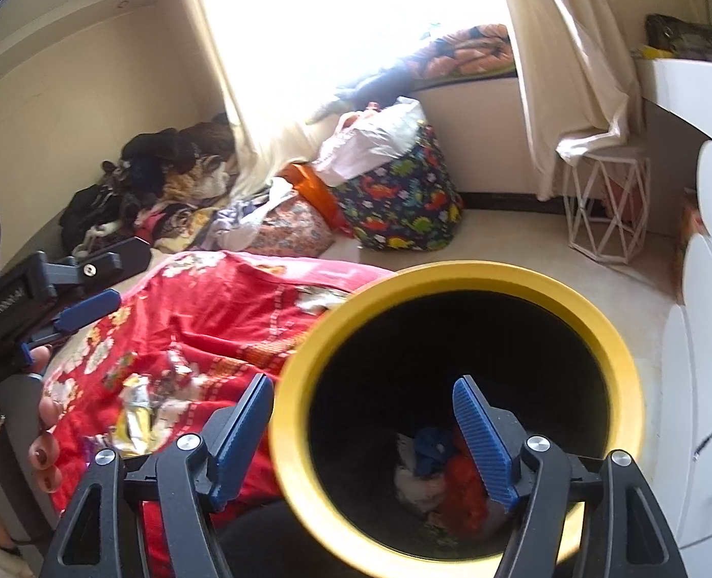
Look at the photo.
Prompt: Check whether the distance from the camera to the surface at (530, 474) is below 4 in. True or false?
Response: True.

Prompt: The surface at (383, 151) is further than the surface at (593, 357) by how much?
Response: 34.0 in.

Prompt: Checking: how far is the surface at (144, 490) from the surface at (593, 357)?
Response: 10.9 in.

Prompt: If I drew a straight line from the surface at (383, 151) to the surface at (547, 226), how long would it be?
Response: 29.8 in.

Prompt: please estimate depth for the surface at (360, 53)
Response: 55.5 in.

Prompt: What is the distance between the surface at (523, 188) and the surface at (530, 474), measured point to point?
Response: 57.3 in.

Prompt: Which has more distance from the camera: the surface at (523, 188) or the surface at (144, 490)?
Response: The surface at (523, 188).

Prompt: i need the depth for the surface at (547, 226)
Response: 44.9 in.

